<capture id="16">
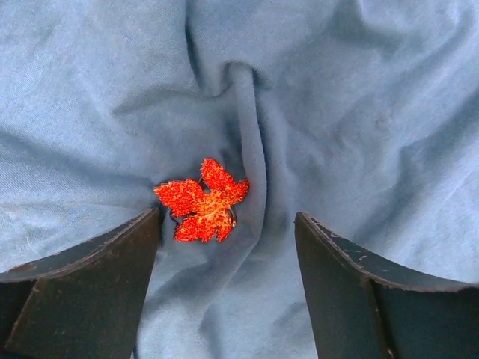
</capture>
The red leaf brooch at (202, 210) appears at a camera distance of 6 inches.
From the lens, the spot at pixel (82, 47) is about 5 inches away.
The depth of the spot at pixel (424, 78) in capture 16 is 6 inches.
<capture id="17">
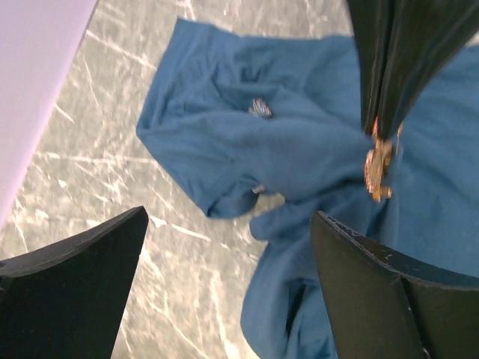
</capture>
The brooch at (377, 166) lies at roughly 6 inches from the camera.
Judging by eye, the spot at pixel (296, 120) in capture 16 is 6 inches from the camera.
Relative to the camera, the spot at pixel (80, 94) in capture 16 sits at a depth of 5 inches.
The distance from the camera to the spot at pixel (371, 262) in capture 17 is 3 inches.
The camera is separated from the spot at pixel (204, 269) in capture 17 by 15 inches.
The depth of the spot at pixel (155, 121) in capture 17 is 17 inches.
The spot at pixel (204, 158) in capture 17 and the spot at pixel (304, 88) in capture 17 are 6 inches apart.
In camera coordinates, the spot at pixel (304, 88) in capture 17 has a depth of 15 inches.
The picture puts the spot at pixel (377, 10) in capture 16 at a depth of 5 inches.
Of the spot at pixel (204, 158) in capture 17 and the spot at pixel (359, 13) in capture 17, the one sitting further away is the spot at pixel (204, 158) in capture 17.
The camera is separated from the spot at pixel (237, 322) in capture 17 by 14 inches.
